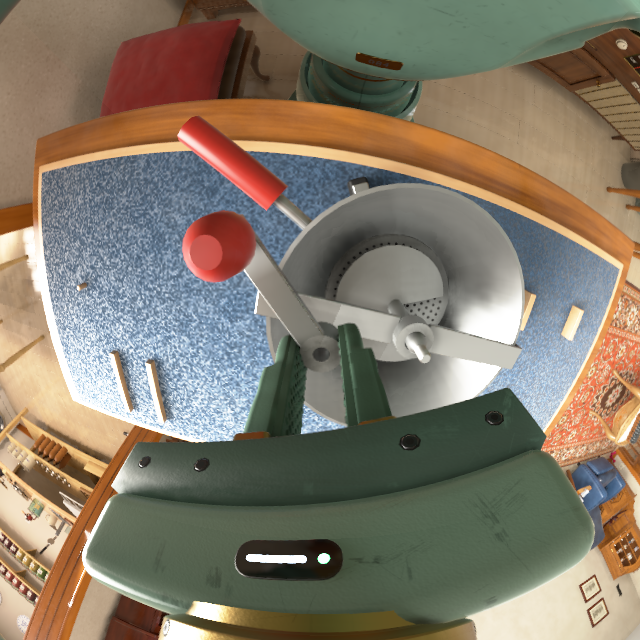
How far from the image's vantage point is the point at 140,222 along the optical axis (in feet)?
0.880

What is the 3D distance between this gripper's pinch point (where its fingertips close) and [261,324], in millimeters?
181

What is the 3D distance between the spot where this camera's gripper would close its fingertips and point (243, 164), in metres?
0.132

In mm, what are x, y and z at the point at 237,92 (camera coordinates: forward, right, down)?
(618, -249, -686)

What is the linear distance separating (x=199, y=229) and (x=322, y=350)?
0.093 m

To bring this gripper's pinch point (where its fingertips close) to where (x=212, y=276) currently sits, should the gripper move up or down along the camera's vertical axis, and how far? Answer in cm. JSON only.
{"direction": "up", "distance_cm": 2.8}

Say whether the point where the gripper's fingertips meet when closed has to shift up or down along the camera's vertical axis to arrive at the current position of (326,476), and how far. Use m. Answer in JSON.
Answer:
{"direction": "down", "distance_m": 0.019}

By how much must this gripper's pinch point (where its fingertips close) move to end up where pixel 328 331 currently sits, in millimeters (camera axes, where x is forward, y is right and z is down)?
(-11, 3, -8)

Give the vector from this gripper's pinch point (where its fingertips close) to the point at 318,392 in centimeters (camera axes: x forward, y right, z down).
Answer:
(8.6, -0.2, 5.0)

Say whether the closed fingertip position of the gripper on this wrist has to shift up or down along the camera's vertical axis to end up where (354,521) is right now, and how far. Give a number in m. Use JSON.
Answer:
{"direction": "down", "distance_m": 0.022}

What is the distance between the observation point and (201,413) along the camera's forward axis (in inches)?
15.10

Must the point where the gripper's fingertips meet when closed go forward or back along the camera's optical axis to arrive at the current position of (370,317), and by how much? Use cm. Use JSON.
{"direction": "forward", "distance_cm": 3.7}

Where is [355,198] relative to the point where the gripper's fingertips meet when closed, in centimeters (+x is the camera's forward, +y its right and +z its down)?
(0.9, 2.1, -8.9)

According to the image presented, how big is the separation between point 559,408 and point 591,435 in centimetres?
316.9

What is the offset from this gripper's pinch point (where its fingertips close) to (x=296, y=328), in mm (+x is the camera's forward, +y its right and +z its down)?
(-18, -12, -9)

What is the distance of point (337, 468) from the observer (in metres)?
0.053

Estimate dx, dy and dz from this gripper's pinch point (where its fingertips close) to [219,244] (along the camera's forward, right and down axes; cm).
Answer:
(-7.0, -3.3, -3.8)

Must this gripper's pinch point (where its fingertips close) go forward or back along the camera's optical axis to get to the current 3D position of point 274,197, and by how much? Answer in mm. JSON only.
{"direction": "forward", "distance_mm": 26}

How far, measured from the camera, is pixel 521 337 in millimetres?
321
